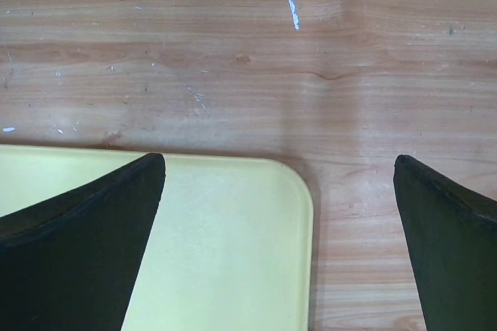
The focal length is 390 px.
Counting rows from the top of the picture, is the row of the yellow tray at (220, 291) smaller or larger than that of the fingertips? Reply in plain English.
The row number is larger for the yellow tray at (220, 291).

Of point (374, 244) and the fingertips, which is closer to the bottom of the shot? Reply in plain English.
Point (374, 244) is nearer the bottom of the shot than the fingertips.

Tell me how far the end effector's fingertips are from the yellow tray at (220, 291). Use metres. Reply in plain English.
I'd put it at 0.167 m.

